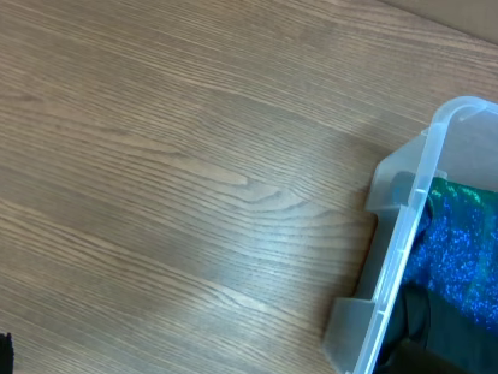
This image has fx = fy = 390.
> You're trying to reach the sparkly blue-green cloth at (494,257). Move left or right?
Right.
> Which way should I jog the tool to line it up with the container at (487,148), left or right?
Right.
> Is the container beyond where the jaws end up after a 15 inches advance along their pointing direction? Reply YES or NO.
NO.
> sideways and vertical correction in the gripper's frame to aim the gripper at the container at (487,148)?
Right by 10.4 inches / down by 1.1 inches.
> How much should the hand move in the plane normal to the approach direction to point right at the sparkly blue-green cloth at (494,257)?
Right by 11.3 inches / down by 5.1 inches.
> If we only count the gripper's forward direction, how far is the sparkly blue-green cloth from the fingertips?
Approximately 9.9 inches.
